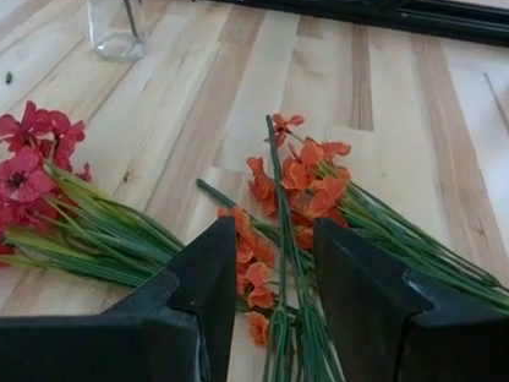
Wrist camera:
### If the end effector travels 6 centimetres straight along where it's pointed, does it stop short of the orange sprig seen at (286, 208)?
Yes

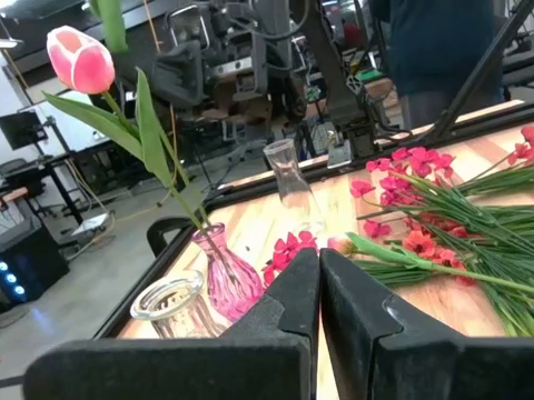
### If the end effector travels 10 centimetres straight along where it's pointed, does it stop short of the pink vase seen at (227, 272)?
Yes

